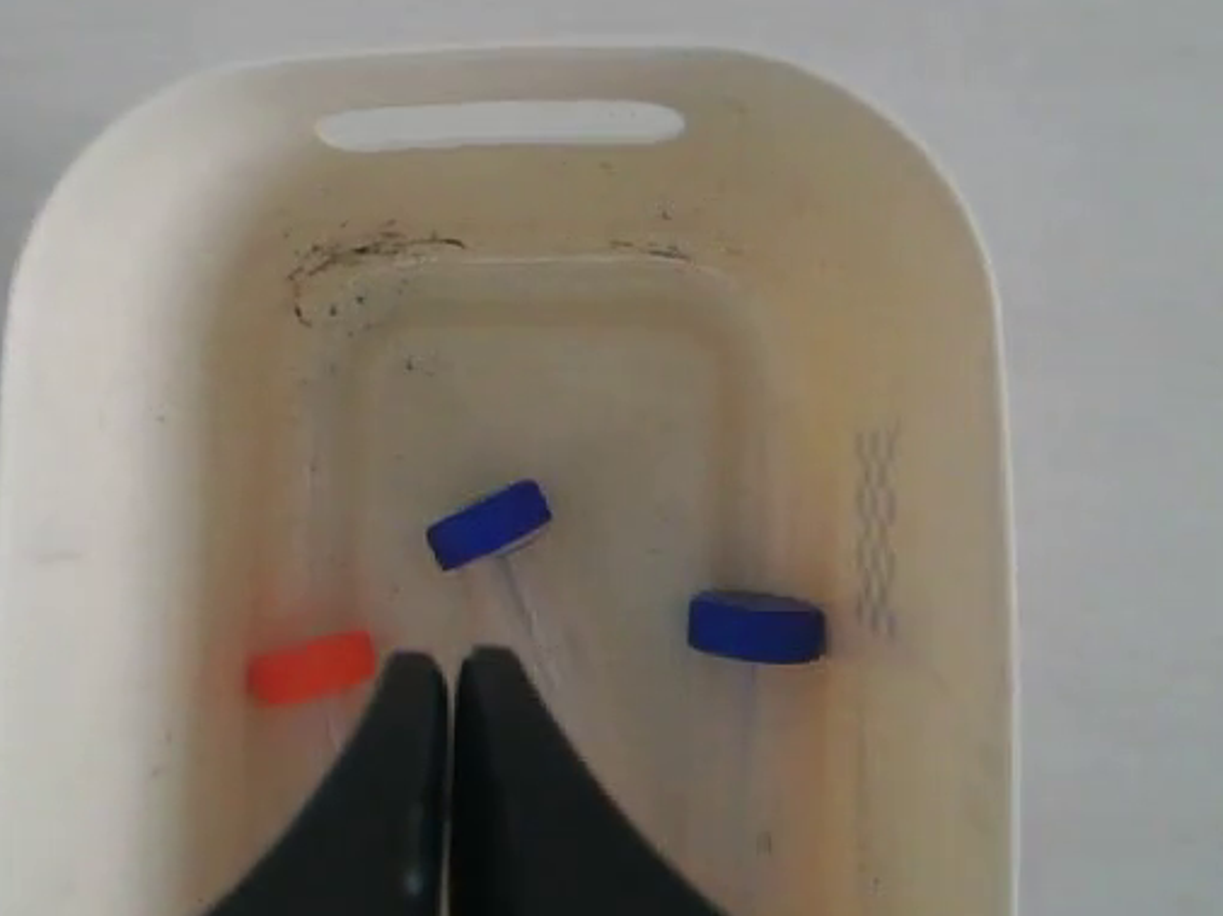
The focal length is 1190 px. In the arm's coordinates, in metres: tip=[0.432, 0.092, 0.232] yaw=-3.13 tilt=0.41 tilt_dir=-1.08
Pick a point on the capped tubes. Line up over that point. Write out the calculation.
Capped tubes: at (489, 525)
Spot straight below the gripper: (593, 539)
Error right in the picture ≈ -0.026 m
Error up in the picture ≈ 0.004 m
Picture right, in the arm's axes = (cos(yaw), sin(yaw)) = (cos(-3.13), sin(-3.13)) = (-1.000, -0.012)
Picture up, in the arm's axes = (-sin(yaw), cos(yaw)) = (0.012, -1.000)
Move = error right × picture right + error up × picture up = -0.026 × (-1.000, -0.012) + 0.004 × (0.012, -1.000) = (0.026, -0.004) m
Goal = tip + move = (0.432, 0.092) + (0.026, -0.004) = (0.458, 0.088) m
Length of the move = √(0.026² + (-0.004)²) = 0.026 m
Already lined up (within 0.02 m)? 0.026 ≥ 0.02, so no
